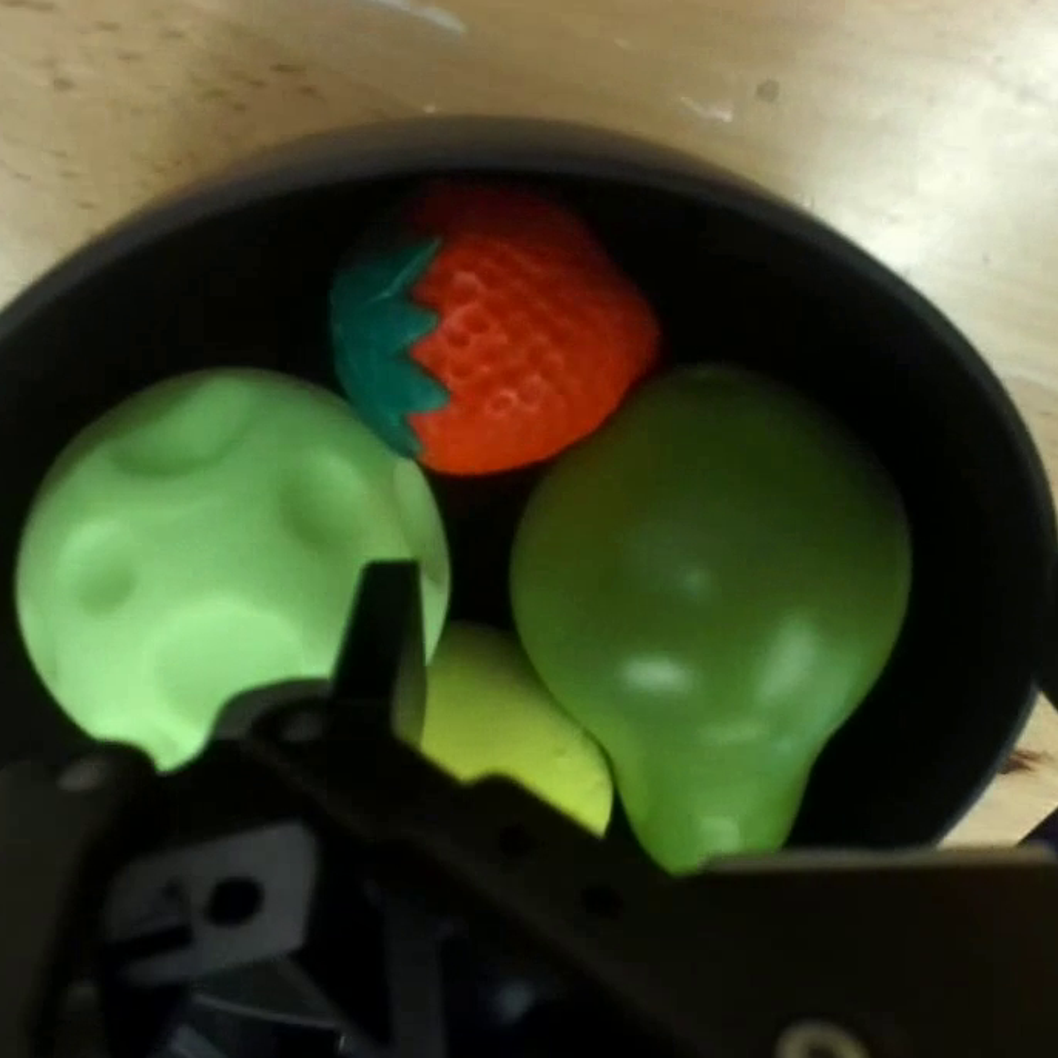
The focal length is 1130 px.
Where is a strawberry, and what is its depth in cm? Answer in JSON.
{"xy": [522, 332], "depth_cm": 15.1}
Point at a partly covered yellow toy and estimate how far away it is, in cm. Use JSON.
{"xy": [514, 717], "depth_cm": 18.4}
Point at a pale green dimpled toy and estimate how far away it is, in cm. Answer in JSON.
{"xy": [205, 525], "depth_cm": 15.0}
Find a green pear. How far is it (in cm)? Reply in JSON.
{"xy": [714, 588], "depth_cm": 16.3}
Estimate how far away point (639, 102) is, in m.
0.17
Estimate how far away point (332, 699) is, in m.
0.12
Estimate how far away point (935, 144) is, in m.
0.18
